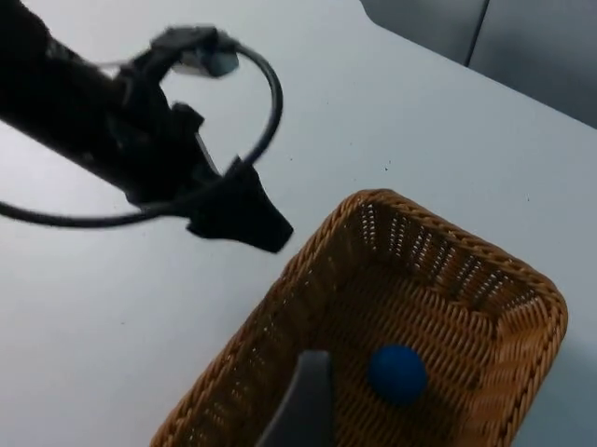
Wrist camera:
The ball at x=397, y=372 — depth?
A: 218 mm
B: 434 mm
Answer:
B
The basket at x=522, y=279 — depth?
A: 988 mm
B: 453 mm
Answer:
B
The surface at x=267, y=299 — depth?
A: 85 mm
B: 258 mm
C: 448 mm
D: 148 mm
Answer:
C
